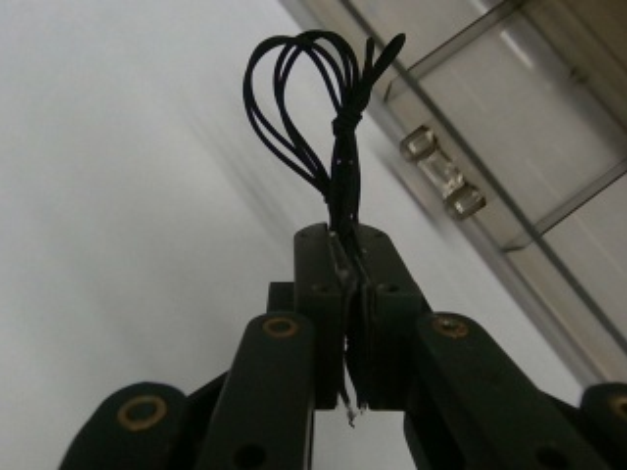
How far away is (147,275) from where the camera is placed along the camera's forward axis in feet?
0.523

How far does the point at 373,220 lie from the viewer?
6.42 inches

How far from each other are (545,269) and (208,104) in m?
0.140

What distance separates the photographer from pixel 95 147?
16.5 centimetres

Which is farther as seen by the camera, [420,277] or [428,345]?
[420,277]

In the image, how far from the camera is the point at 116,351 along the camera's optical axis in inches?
6.15

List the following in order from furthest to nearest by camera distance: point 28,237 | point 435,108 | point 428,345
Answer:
point 28,237 → point 435,108 → point 428,345

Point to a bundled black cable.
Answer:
[328,118]

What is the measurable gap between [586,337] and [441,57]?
0.388ft

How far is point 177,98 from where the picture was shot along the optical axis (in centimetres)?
16.8

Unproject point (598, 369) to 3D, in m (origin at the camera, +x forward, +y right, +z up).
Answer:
(0.155, 0.102, -0.048)

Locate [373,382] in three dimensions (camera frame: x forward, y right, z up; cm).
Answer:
(7.7, 1.1, -2.7)

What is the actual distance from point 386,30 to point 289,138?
2.34 inches

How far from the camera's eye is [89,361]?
0.156m

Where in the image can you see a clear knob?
(439, 171)

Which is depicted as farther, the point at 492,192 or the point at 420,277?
the point at 420,277

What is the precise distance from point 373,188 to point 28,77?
14.6 centimetres

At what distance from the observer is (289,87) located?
0.169 meters

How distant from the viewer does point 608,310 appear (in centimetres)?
16.0
